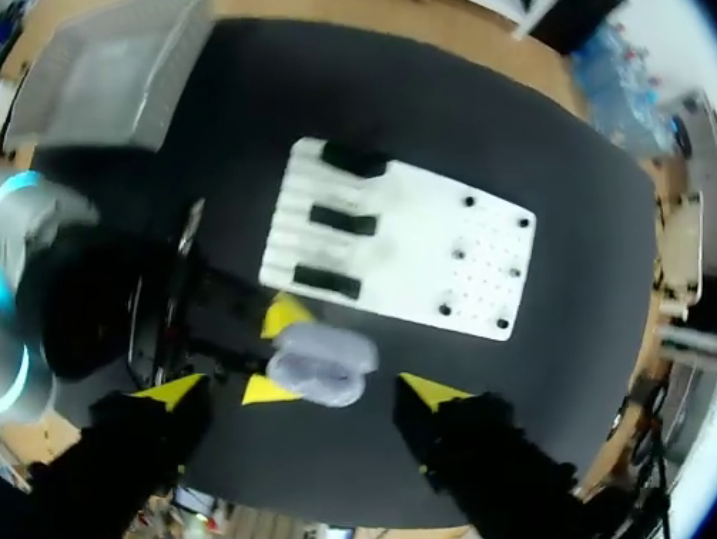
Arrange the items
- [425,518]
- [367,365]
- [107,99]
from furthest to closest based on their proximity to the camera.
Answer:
1. [425,518]
2. [107,99]
3. [367,365]

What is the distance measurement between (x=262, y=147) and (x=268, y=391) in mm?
256

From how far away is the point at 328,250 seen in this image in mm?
304

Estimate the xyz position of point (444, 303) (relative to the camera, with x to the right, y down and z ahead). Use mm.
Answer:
(93, 36, 318)

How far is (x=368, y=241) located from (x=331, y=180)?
2.90 inches

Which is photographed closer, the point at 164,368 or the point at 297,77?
the point at 164,368

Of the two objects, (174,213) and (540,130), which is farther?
(540,130)

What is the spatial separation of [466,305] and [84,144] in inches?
20.38

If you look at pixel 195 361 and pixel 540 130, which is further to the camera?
pixel 540 130

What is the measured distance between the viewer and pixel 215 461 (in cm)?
30.4

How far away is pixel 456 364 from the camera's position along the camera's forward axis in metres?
0.33

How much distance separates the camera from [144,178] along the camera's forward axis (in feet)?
0.94

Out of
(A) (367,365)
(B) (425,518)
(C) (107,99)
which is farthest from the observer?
(B) (425,518)

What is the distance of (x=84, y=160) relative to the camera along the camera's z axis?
0.27m

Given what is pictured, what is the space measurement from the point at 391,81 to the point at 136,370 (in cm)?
37.9

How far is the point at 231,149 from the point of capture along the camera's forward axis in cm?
29.6

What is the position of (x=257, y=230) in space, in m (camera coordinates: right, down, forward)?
(-0.105, -0.042, 0.302)

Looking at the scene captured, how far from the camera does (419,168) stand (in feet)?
1.02

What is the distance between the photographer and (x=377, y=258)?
30.9 centimetres

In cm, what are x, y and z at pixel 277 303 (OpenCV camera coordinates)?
(-4.1, 1.7, 14.8)

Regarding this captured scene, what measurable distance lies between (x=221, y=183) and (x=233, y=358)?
21.7cm

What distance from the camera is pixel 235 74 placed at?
29.2 centimetres

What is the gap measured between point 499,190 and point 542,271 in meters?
0.12
